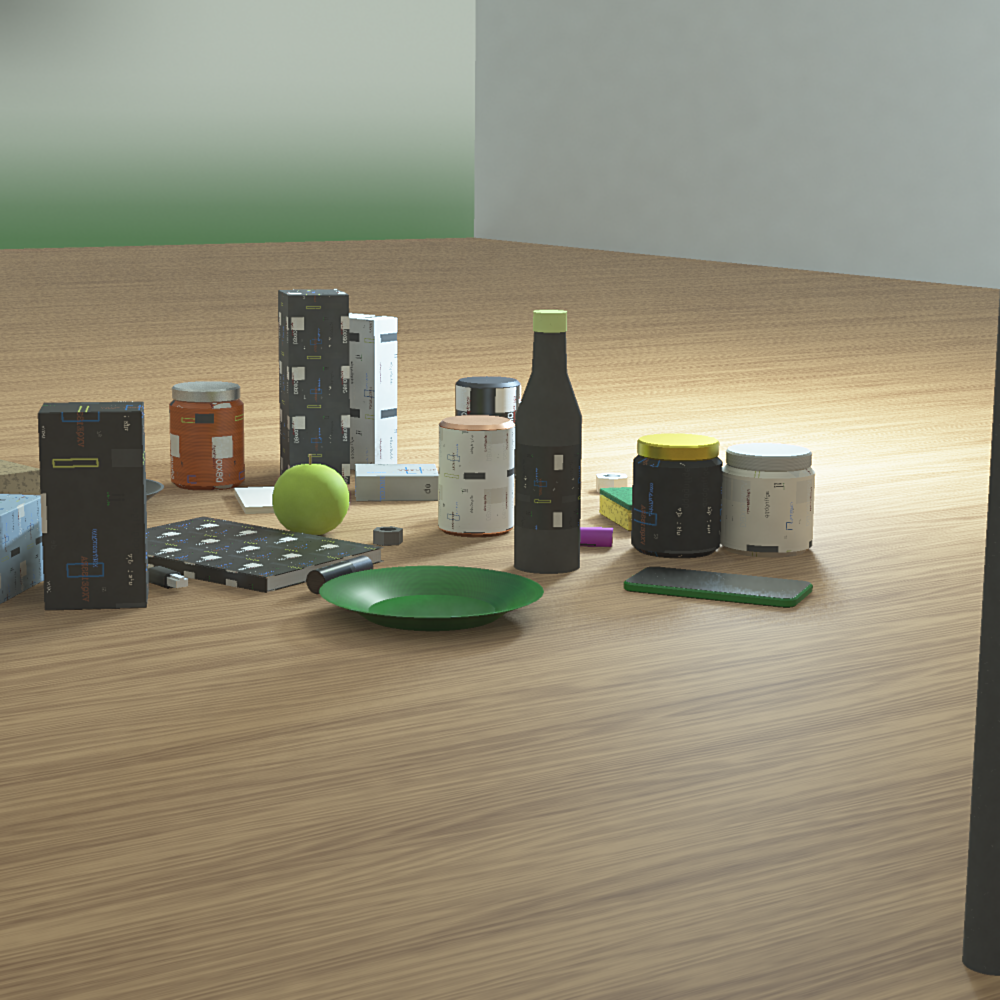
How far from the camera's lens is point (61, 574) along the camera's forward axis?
1.590 m

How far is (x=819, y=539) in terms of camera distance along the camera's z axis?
6.237ft

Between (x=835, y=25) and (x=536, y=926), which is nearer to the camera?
(x=536, y=926)

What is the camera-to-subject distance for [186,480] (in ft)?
6.964

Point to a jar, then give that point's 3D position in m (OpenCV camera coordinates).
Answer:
(676, 496), at (0.162, -0.003, 1.794)

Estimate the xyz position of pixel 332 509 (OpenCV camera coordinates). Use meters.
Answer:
(-0.160, 0.009, 1.870)

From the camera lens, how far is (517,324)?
397.0 centimetres

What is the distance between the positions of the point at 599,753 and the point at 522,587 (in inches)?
15.35

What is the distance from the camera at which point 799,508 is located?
5.942 feet

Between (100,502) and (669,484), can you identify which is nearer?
(100,502)

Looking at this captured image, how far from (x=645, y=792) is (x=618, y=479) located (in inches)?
38.58

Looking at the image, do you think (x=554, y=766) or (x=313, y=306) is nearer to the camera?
(x=554, y=766)

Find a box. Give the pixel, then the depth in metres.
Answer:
(314, 379), 2.139 metres

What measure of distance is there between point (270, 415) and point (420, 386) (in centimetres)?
37.5

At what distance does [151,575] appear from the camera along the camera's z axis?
168.4 centimetres

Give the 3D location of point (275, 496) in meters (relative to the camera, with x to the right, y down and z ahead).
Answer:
(-0.216, -0.003, 1.878)

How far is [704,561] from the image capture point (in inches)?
70.84

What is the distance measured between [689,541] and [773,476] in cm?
9.8

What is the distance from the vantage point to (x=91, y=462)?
1.577 metres
